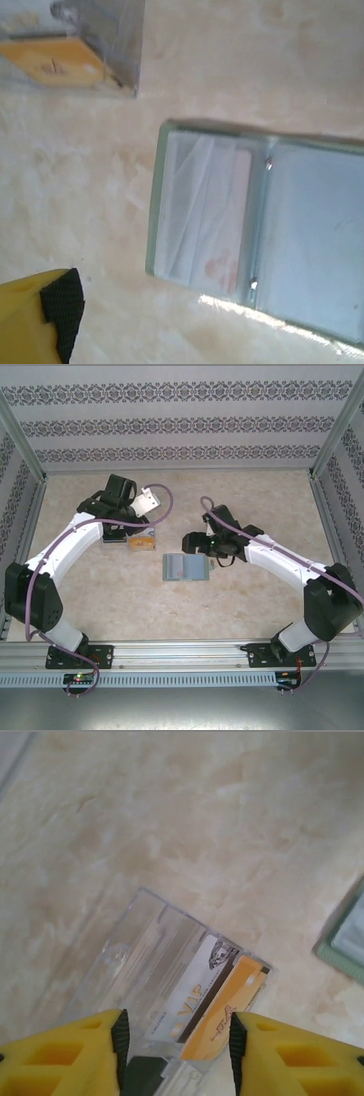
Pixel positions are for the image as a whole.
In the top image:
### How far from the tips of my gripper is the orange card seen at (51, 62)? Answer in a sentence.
The distance separating the orange card seen at (51, 62) from the fingertips is 0.219 meters.

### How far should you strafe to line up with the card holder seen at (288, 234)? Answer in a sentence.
The left/right displacement of the card holder seen at (288, 234) relative to the tool tip is 0.030 meters to the right.

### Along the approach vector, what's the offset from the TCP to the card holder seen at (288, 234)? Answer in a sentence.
The remaining forward travel before the fingers are even with the card holder seen at (288, 234) is 0.088 meters.

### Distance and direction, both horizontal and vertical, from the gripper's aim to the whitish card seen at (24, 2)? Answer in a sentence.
To aim the arm at the whitish card seen at (24, 2), jog it 0.125 meters to the left and 0.061 meters up.

